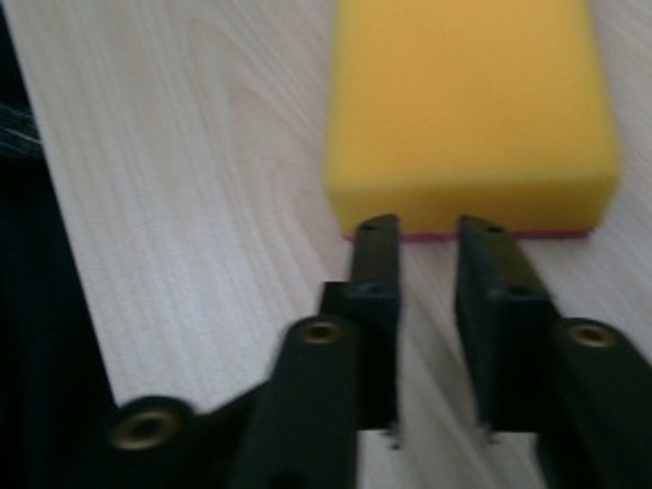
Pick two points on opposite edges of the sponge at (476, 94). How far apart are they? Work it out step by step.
True size ≈ 6.8 cm
Opposite edges: (332, 94), (605, 94)
Size in the image = 605 − 332 = 273 px
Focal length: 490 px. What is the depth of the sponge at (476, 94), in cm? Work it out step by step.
Depth = focal length × true size ÷ size in the image = 490 × 6.8 ÷ 273 = 12.2 cm
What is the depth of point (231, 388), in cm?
13.0
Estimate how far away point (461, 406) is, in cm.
12.0
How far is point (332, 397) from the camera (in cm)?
5.7
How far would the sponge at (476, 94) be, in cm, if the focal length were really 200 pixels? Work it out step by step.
Depth = focal length × true size ÷ size in the image = 200 × 6.8 ÷ 273 = 5.0 cm
